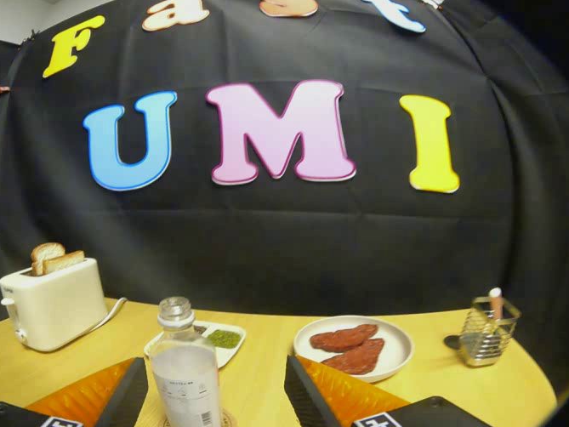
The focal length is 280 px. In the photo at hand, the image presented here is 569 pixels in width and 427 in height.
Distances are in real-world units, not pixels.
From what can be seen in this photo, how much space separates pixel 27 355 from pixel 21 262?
0.674 metres

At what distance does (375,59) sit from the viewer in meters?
0.620

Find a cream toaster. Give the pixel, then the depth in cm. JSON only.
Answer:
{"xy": [54, 303], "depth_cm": 35.6}

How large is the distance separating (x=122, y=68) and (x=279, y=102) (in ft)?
1.716

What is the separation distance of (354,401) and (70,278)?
552mm

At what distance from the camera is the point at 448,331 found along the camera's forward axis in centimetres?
43.1

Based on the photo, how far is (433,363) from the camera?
1.099ft

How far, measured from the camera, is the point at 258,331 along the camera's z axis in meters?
0.453

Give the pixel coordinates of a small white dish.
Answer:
[212,338]

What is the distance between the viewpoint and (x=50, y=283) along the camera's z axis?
0.356 m

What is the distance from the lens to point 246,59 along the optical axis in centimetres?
63.9

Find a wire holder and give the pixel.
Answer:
(486, 330)

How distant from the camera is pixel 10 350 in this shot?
0.912 feet

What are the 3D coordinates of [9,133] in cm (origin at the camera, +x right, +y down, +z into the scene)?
(-110.3, -46.2, 70.1)

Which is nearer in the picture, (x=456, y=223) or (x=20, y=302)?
(x=20, y=302)

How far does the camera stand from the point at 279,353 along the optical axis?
0.357m

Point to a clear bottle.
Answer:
[186, 377]

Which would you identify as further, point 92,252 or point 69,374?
point 92,252

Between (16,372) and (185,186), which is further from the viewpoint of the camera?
(185,186)

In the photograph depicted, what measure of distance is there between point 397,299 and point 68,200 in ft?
3.376

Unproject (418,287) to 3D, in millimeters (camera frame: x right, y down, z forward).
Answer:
(352, 198, 634)
